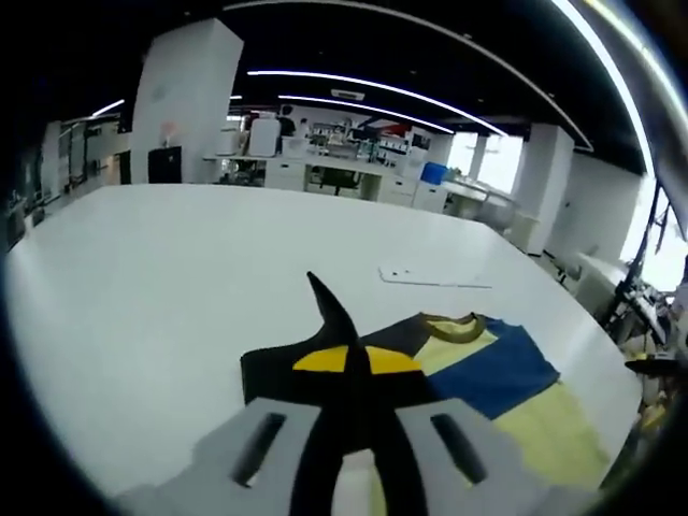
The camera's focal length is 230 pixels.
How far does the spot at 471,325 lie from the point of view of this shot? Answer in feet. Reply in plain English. The camera is separated from the spot at 471,325 by 1.1 feet.
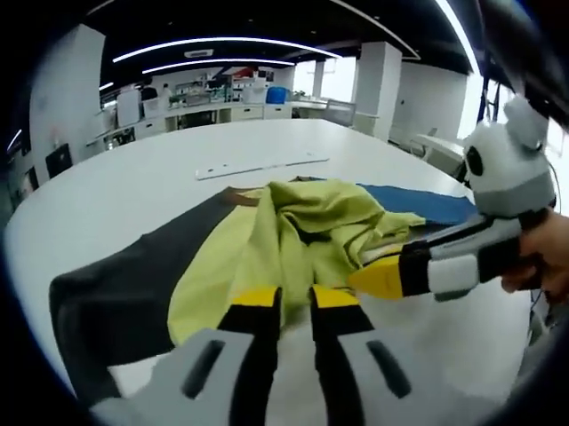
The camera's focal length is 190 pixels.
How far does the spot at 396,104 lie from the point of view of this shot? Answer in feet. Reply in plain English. The camera is separated from the spot at 396,104 by 13.1 feet.
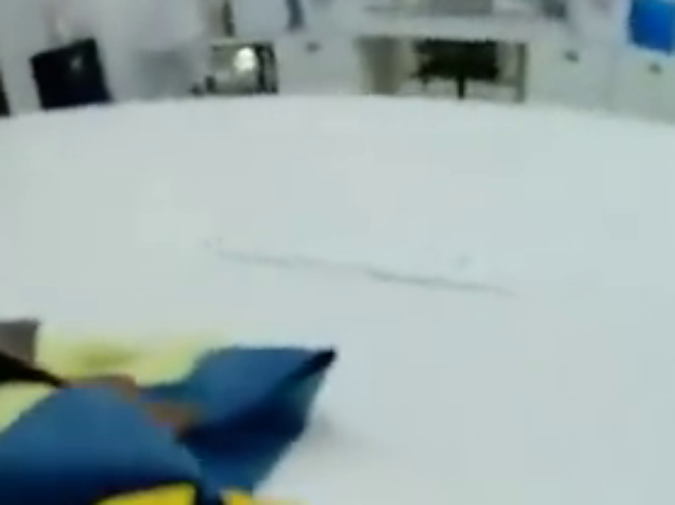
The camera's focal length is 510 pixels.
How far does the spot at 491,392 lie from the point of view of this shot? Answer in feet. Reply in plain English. The camera is separated from the spot at 491,392 by 1.0 feet.
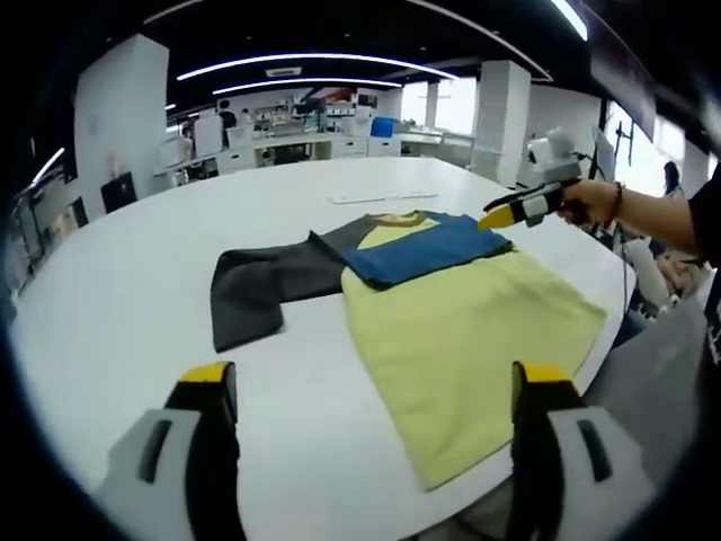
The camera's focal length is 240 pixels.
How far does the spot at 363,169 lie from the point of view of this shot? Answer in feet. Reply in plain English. The camera is separated from the spot at 363,169 by 2.9 feet.
